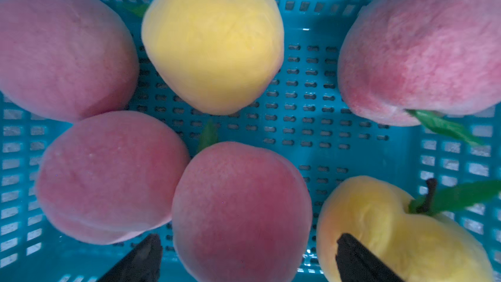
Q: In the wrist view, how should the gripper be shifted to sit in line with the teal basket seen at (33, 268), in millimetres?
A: Left 165 mm, down 66 mm.
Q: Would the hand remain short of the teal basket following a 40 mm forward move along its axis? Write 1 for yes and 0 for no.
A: 0
